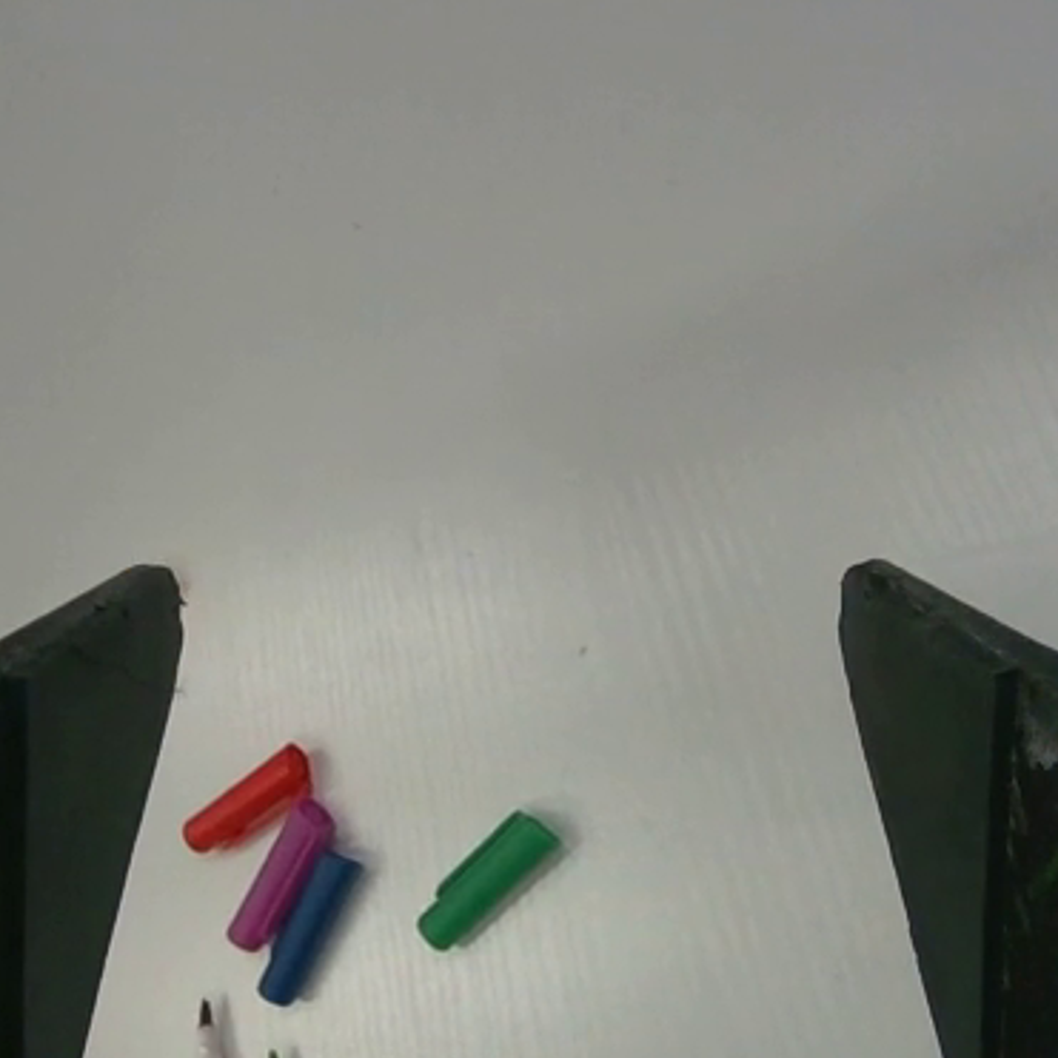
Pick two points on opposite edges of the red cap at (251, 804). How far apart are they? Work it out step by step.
Physical span ~ 4.4 cm
Edges: (191, 851), (309, 761)
Span in the image = sqrt((309 - 191)**2 + (851 - 761)**2) = 148 px
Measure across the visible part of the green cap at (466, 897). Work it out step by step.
Physical span ~ 4.2 cm
Edges: (425, 937), (543, 825)
Span in the image = sqrt((543 - 425)**2 + (937 - 825)**2) = 163 px
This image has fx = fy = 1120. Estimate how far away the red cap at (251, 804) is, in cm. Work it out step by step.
Depth = focal length * physical span / span in the image = 1120 * 4.4 / 148 = 33.3 cm
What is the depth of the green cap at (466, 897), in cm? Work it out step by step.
Depth = focal length * physical span / span in the image = 1120 * 4.2 / 163 = 28.9 cm
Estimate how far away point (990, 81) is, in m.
0.293
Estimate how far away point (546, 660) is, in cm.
29.6
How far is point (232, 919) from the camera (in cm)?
31.2
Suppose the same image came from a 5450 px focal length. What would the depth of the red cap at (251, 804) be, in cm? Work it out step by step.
Depth = focal length * physical span / span in the image = 5450 * 4.4 / 148 = 162.0 cm
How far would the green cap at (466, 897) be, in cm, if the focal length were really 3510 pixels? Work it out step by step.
Depth = focal length * physical span / span in the image = 3510 * 4.2 / 163 = 90.4 cm
